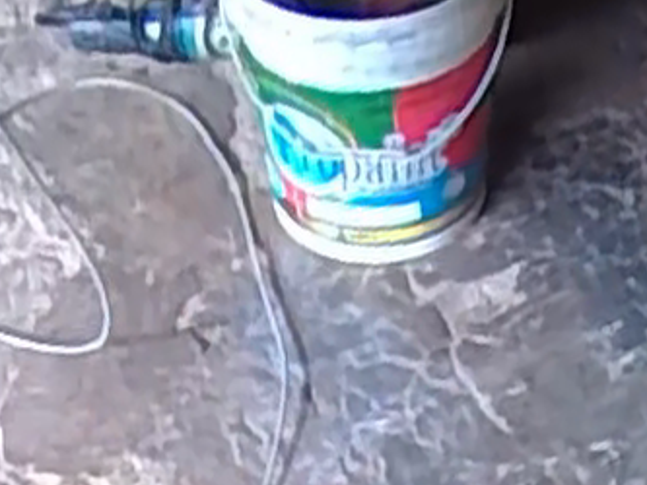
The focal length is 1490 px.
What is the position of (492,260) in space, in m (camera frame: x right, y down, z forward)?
(0.204, 0.023, 1.788)

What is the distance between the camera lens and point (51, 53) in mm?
2115

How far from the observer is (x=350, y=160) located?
1636 mm

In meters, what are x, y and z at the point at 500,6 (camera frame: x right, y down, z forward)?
(0.194, -0.259, 1.636)

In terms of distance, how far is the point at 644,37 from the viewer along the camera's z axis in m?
2.061

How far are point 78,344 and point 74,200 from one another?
0.898 ft

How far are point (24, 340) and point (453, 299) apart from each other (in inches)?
19.78

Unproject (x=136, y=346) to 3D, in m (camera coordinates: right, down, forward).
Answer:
(-0.212, 0.119, 1.694)

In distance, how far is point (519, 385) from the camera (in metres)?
1.627

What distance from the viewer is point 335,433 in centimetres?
158.3

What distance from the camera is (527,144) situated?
1.919 meters

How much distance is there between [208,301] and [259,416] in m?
0.191

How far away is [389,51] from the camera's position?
1.556 metres

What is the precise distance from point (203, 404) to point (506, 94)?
0.680 metres

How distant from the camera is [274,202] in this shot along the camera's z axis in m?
1.767

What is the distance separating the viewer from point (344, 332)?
5.582 feet
